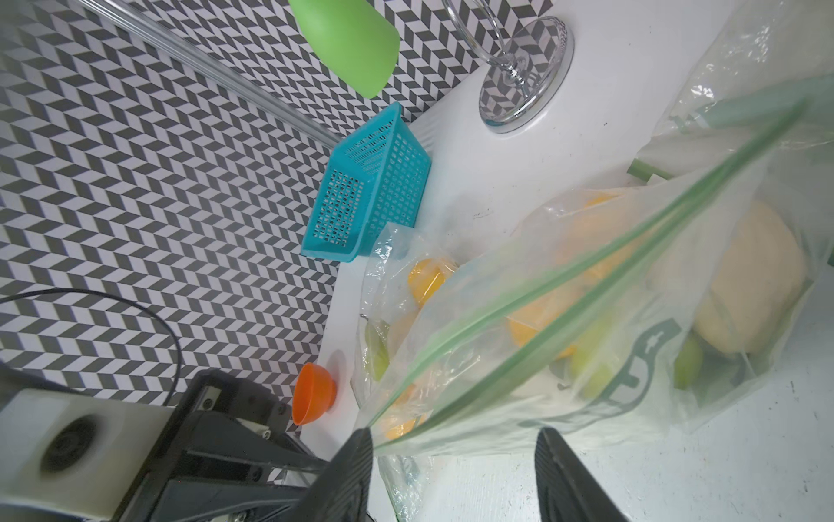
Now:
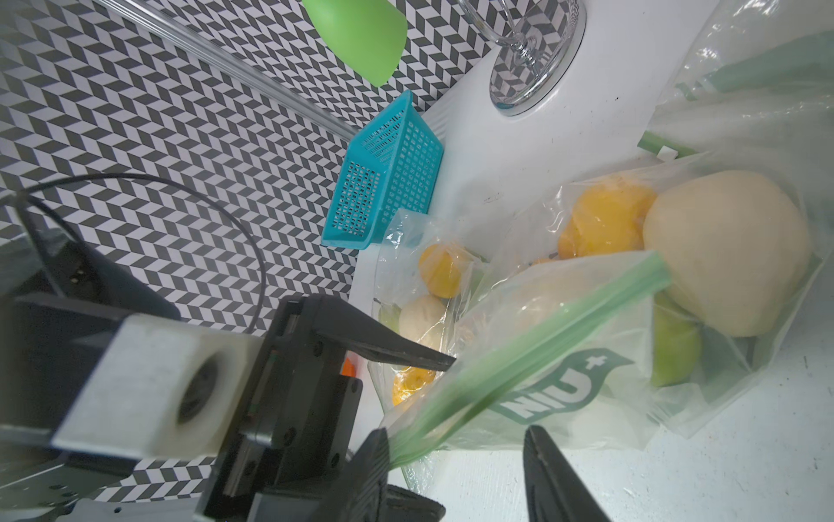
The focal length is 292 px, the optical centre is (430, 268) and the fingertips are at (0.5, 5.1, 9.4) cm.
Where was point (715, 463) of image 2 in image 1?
[710, 485]
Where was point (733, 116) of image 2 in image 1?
[721, 149]
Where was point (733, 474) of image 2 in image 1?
[728, 496]
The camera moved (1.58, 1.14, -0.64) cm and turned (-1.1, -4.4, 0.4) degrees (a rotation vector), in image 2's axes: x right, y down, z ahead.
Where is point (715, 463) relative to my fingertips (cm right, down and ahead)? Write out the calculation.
In image 1: (710, 485)
Lens distortion: small
Corrected for the turn = (710, 485) rotated by (1.1, 4.4, -0.4) degrees = (754, 492)
Disparity in x = 754 − 715 = 39 px
Pixels from centre = 754 − 430 = 324 px
Depth = (focal length × move right − pixels from centre × move ahead) / disparity = (292 × 1.58 − 324 × (-0.64)) / 39 = (461.36 − (-207.36)) / 39 = 668.72 / 39 = 17.1 cm
Right of the camera ≈ 16.7 cm
Down from the camera ≈ 10.7 cm
Offset = (right, down, depth) − fingertips = (16.7, 10.7, 17.1) − (0.5, 5.1, 9.4) = (16.2, 5.6, 7.7) cm
Between the fingers? no
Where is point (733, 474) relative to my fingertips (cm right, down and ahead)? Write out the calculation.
In image 1: (728, 496)
Lens distortion: small
Corrected for the turn = (728, 496) rotated by (1.1, 4.4, -0.4) degrees = (774, 504)
Disparity in x = 774 − 733 = 41 px
Pixels from centre = 774 − 430 = 344 px
Depth = (focal length × move right − pixels from centre × move ahead) / disparity = (292 × 1.58 − 344 × (-0.64)) / 41 = (461.36 − (-220.16)) / 41 = 681.52 / 41 = 16.6 cm
Right of the camera ≈ 17.3 cm
Down from the camera ≈ 11.0 cm
Offset = (right, down, depth) − fingertips = (17.3, 11.0, 16.6) − (0.5, 5.1, 9.4) = (16.8, 5.9, 7.2) cm
Between the fingers? no
